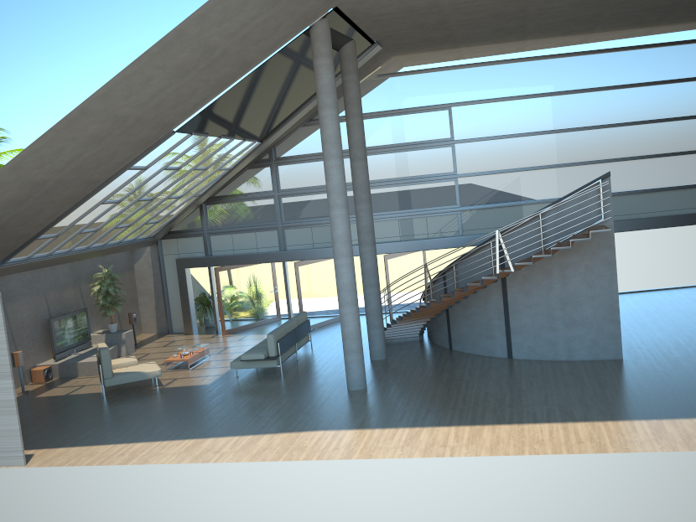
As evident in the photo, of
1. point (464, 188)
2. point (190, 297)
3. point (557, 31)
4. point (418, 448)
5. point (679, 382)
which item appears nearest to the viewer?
point (418, 448)

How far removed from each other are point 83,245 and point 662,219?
47.8 feet

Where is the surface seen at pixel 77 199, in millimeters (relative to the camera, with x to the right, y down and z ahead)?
(-5311, -1203, 14737)

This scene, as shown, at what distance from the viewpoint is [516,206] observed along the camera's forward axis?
19.5 metres

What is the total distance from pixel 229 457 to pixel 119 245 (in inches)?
405

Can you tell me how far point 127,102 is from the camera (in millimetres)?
11811

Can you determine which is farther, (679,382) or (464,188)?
(464,188)

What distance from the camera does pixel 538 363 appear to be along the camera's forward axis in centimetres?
1468

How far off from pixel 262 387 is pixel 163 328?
8667 mm

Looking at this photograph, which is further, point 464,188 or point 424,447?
point 464,188

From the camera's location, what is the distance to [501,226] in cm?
1963

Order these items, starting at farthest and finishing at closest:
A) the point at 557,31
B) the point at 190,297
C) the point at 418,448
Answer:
the point at 190,297, the point at 557,31, the point at 418,448

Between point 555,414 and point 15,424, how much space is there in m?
8.43

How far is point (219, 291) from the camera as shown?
69.9 feet

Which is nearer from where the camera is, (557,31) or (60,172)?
(60,172)

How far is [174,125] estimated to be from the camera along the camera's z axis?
1413 cm

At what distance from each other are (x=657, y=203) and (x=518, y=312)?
6861 millimetres

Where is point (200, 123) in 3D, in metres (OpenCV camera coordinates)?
(-2.92, -2.73, 14.82)

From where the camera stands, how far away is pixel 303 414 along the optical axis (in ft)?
42.5

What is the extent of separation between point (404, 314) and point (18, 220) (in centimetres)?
781

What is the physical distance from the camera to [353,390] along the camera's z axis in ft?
46.5

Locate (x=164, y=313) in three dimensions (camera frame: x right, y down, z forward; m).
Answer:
(-5.56, 1.60, 22.71)

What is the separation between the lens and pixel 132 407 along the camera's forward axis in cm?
1462
